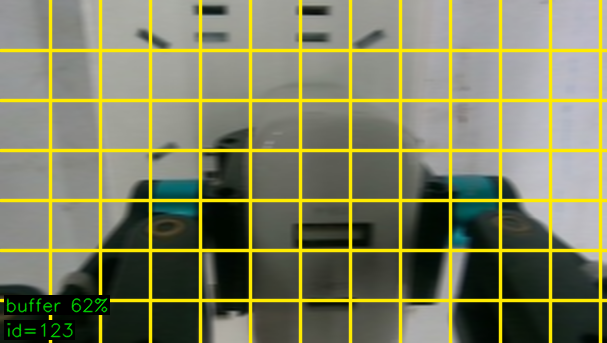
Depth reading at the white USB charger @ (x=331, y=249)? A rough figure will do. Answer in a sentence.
Along the camera's viewing axis, the white USB charger @ (x=331, y=249) is 8 cm out.
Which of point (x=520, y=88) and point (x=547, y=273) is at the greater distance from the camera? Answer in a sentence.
Of point (x=520, y=88) and point (x=547, y=273), the one with the larger depth is point (x=520, y=88).
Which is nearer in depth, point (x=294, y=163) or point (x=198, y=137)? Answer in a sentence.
Point (x=294, y=163) and point (x=198, y=137) differ in depth, and the closer of them is point (x=294, y=163).
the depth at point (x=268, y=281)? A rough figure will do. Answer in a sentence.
Point (x=268, y=281) appears at a camera distance of 8 cm.
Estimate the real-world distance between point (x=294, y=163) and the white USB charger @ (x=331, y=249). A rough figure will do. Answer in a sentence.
Going straight from point (x=294, y=163) to the white USB charger @ (x=331, y=249) covers 2 cm.
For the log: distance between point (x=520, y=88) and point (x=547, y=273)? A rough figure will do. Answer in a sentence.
In the real scene, point (x=520, y=88) and point (x=547, y=273) are separated by 10 cm, point to point.
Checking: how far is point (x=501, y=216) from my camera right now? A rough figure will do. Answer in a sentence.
Point (x=501, y=216) is at a depth of 8 cm.
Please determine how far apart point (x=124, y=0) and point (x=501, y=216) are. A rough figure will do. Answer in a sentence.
The Euclidean distance from point (x=124, y=0) to point (x=501, y=216) measures 10 cm.
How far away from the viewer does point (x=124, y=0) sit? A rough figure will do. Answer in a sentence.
Looking through the camera, point (x=124, y=0) is about 10 cm away.
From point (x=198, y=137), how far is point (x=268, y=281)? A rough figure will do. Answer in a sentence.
A straight line from point (x=198, y=137) to point (x=268, y=281) would be 5 cm long.
